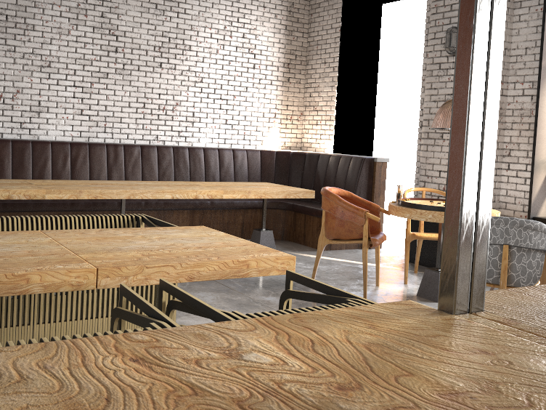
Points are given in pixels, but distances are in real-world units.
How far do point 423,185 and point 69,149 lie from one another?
408 cm

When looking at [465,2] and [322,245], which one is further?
[322,245]

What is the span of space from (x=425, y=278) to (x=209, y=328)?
16.4 feet

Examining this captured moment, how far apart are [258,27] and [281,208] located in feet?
8.87

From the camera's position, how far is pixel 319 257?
19.5 ft

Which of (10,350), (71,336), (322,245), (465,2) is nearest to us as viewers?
(10,350)

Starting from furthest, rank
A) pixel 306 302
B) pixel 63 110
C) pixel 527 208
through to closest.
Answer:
pixel 63 110, pixel 527 208, pixel 306 302

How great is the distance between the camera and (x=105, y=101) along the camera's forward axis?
802 centimetres

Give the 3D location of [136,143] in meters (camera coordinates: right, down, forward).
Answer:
(-1.77, -0.79, 8.21)

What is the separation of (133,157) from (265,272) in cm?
508

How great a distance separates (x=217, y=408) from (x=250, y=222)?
756 centimetres

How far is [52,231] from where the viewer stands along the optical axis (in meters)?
3.46

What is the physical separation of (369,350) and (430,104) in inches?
257

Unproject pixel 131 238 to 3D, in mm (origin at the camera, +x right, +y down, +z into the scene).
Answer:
(-750, 178, 3390)

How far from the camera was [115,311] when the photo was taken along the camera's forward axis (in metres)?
2.50

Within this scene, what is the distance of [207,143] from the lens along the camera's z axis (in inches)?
350

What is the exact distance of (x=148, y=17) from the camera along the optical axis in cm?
819

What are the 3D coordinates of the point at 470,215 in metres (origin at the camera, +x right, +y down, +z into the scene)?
(0.35, 0.02, 1.17)

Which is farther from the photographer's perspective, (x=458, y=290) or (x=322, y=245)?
(x=322, y=245)

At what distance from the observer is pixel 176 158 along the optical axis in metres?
8.13

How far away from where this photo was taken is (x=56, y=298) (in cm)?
376

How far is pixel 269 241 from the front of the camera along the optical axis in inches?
293

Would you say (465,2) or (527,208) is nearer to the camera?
(465,2)
